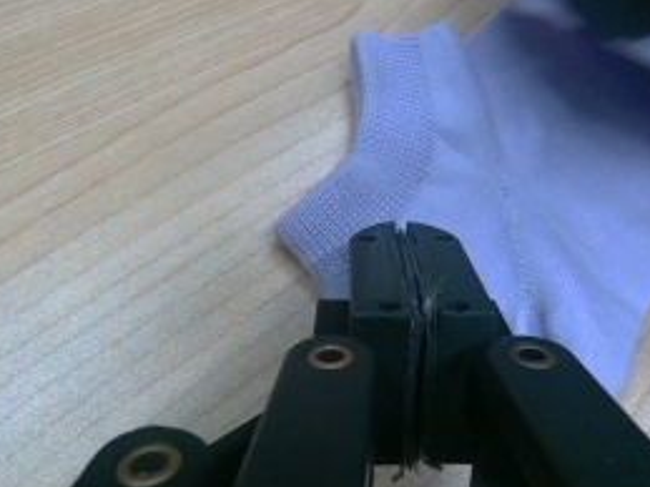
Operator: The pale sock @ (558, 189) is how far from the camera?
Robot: 4.7 inches.
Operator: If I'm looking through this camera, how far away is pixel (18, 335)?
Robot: 4.1 inches.
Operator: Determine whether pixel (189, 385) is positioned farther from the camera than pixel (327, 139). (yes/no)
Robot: No.
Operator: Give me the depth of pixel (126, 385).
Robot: 4.0 inches.
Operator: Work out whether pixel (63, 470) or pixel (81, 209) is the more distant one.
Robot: Pixel (81, 209).
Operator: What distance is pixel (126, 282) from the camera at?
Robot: 4.4 inches.
